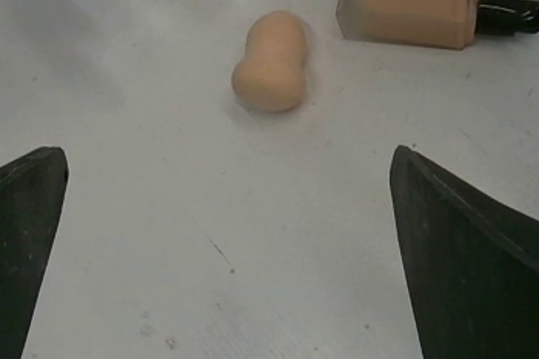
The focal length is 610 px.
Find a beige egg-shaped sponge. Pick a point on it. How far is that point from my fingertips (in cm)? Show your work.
Where the fingertips would meet: pixel (227, 164), depth ≈ 14.9 cm
Beige egg-shaped sponge: pixel (268, 79), depth ≈ 30.6 cm
Ahead = object depth - fingertip depth = 30.6 - 14.9 = 15.7 cm
Right of the fingertips ≈ 1.4 cm
Down from the fingertips ≈ -2.5 cm
Distance = sqrt(ahead^2 + right^2 + down^2) = sqrt(15.7^2 + 1.4^2 + (-2.5)^2) = 16.0 cm
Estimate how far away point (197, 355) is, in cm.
30.4
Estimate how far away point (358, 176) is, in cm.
31.1
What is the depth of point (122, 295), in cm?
32.6
